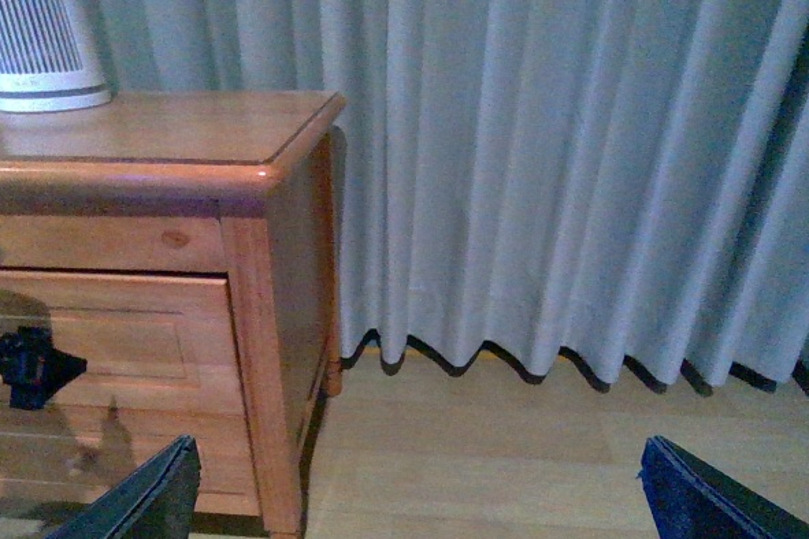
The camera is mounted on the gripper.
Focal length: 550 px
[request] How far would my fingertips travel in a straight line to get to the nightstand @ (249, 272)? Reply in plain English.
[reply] About 15.2 inches.
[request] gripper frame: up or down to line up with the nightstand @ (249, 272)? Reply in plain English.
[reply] Move the gripper down.
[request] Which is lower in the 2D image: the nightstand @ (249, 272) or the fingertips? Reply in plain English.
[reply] In the 2D image, the fingertips appear lower than the nightstand @ (249, 272).
